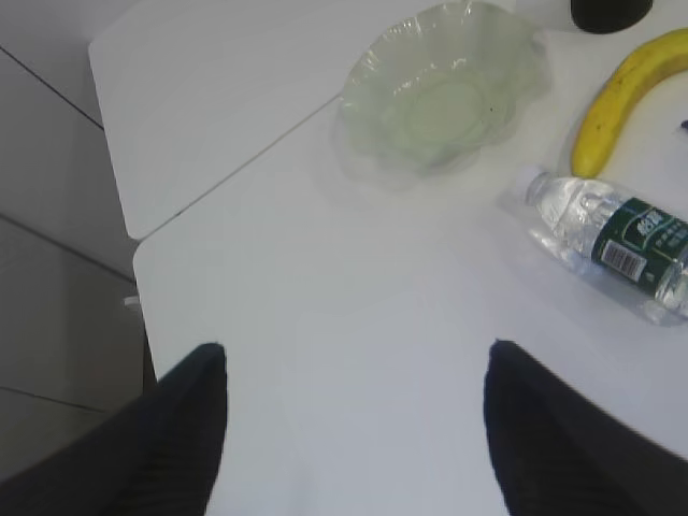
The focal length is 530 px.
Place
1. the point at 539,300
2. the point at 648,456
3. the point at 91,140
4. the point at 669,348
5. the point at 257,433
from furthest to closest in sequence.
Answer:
1. the point at 91,140
2. the point at 257,433
3. the point at 539,300
4. the point at 669,348
5. the point at 648,456

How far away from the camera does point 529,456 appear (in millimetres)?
94

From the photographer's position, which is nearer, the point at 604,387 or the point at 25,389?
the point at 604,387

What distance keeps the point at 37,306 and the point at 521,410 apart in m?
1.39

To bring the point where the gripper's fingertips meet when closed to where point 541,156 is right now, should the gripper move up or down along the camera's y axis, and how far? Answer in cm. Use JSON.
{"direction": "up", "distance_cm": 11.6}

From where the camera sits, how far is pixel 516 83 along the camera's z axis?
0.57 m

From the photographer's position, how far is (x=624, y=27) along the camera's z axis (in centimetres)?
55.2

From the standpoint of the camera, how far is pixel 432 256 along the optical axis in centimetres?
53.1

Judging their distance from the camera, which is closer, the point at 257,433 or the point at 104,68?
the point at 257,433

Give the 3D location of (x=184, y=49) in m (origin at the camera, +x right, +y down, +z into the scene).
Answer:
(-0.280, -0.333, 0.925)

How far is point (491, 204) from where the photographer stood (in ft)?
1.74

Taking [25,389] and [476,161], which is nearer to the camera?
[476,161]

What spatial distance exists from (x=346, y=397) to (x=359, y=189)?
0.24m

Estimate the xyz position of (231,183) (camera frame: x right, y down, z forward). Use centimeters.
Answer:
(-15.4, -7.9, 71.5)

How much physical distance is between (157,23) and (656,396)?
1003mm

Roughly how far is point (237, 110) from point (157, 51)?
0.30 meters

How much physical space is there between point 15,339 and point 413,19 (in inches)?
42.50

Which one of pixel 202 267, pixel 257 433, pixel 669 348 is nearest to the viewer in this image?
pixel 669 348

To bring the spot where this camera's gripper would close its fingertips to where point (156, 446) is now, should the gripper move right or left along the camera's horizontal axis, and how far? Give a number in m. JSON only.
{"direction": "left", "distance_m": 0.031}

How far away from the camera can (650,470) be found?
7.0 cm

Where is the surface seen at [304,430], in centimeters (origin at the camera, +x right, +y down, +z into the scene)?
(-3.9, 18.1, 50.6)

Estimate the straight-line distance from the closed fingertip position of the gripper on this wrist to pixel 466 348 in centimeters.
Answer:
37.5

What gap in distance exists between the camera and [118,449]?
0.253ft

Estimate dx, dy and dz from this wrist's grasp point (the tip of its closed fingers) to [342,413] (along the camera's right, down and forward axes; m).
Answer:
(-0.005, 0.130, 0.377)

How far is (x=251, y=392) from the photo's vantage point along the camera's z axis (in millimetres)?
552

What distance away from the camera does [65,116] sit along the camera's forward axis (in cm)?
118.4

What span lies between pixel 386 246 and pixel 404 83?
21.4 cm
